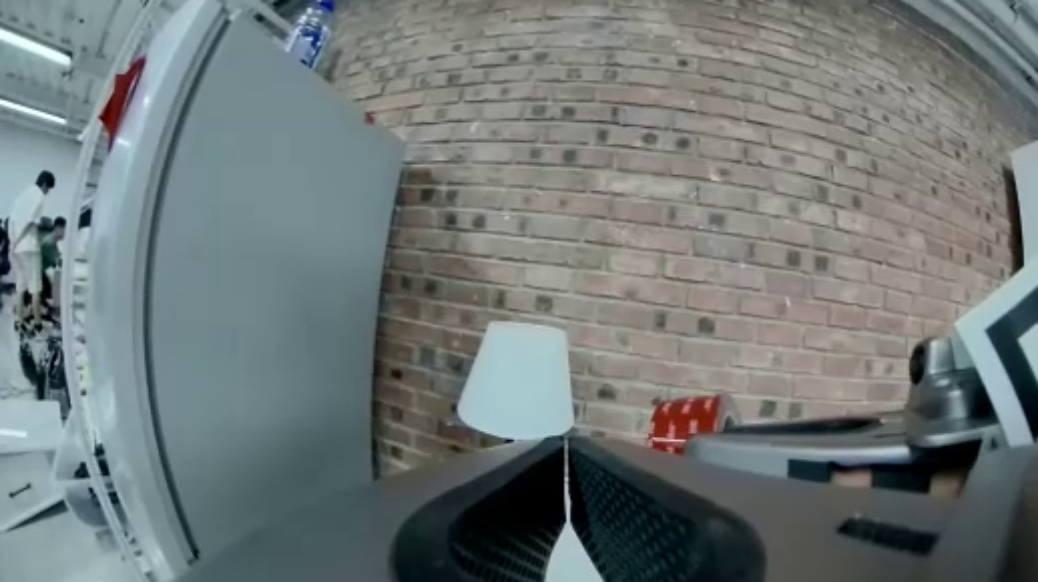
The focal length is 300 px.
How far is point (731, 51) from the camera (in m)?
0.633
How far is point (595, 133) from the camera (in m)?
0.673
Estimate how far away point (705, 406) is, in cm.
15.6
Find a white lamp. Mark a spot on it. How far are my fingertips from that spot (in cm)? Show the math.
Where the fingertips would meet: pixel (587, 430), depth ≈ 11.0 cm
White lamp: pixel (514, 394), depth ≈ 47.3 cm
Forward = object depth − fingertip depth = 47.3 − 11.0 = 36.3 cm
Right of the fingertips ≈ -9.0 cm
Down from the fingertips ≈ 11.4 cm
Straight-line distance = √(forward² + right² + down²) = √(36.3² + (-9.0)² + 11.4²) = 39.1 cm
